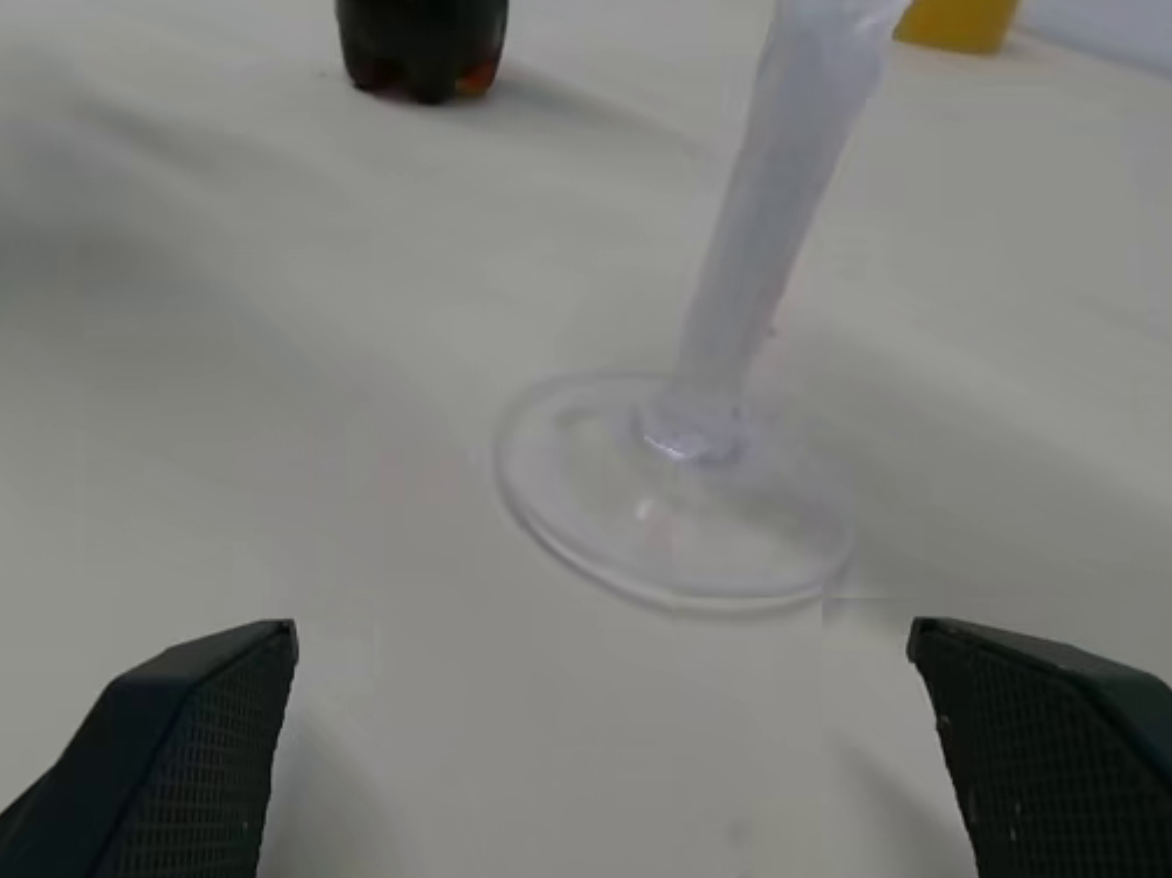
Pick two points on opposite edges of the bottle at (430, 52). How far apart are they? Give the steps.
Real size ~ 5.6 cm
Edge pixels: (344, 52), (500, 52)
Size in the image = 500 - 344 = 156 px
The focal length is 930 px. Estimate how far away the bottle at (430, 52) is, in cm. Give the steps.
Distance from the camera = focal length * real size / size in the image = 930 * 5.6 / 156 = 33.4 cm
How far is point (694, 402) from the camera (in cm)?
17.3
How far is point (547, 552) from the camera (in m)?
0.165
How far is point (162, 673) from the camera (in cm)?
7.7
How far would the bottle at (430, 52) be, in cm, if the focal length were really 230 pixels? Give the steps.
Distance from the camera = focal length * real size / size in the image = 230 * 5.6 / 156 = 8.3 cm
